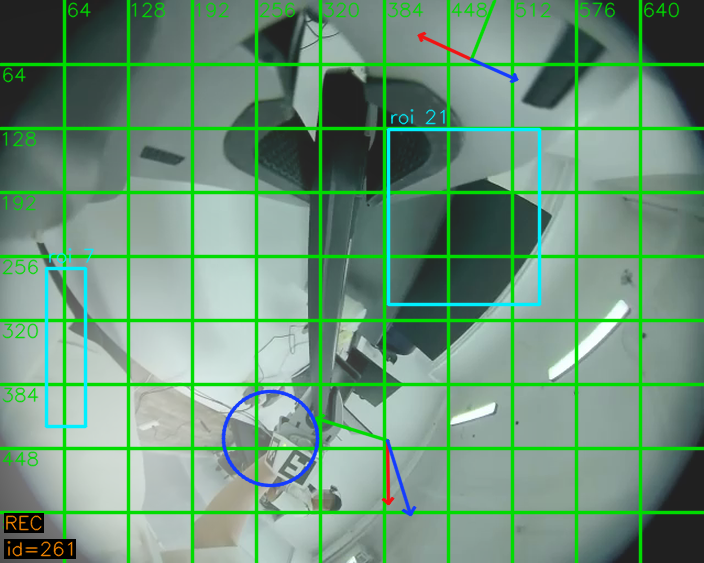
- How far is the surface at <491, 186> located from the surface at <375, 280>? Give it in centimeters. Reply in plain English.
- Somewhere around 36.7 centimetres.
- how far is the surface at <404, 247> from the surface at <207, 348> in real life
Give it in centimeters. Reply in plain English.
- The distance is about 53.3 centimetres.
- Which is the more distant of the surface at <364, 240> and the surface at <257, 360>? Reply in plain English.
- The surface at <257, 360> is farther.
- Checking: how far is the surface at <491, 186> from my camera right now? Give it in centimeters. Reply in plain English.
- That's 27.2 centimetres.
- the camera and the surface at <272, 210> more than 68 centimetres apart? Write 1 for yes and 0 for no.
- 0
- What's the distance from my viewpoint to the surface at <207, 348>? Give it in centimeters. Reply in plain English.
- Looks like 32.8 centimetres.
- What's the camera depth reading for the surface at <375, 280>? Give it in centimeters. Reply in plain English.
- 44.7 centimetres.
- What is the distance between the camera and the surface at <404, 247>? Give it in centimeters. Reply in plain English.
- About 35.1 centimetres.
